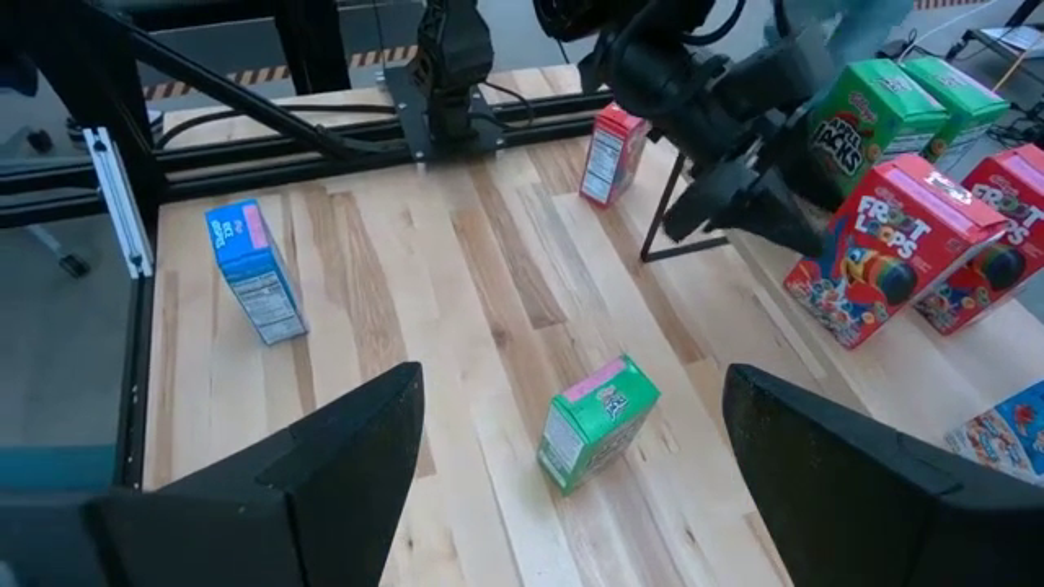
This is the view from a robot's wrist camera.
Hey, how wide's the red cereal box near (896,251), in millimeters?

Looks like 74 mm.

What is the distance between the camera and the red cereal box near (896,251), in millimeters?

Approximately 329 mm.

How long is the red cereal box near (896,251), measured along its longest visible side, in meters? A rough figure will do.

That's around 0.13 m.

